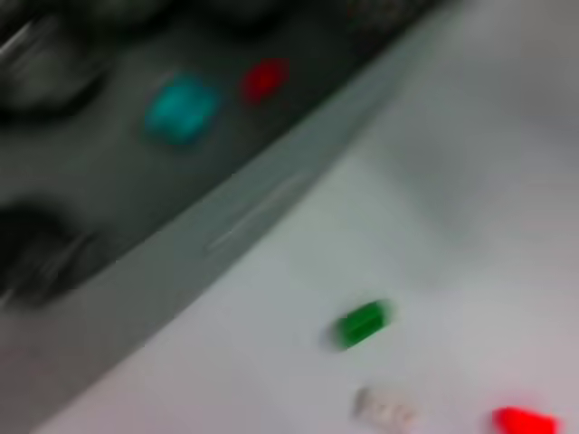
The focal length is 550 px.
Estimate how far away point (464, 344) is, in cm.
33.7
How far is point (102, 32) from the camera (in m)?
0.337
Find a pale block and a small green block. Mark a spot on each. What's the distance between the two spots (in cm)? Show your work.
Pale block: at (385, 408), depth ~ 31.3 cm
Small green block: at (364, 323), depth ~ 31.9 cm
Gap in the image plane ~ 4.8 cm
Depth gap = 31.9 - 31.3 = 0.6 cm
Distance = sqrt(gap in the image plane**2 + depth gap**2) = sqrt(4.8**2 + 0.6**2) = 4.8 cm
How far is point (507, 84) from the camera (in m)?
0.412
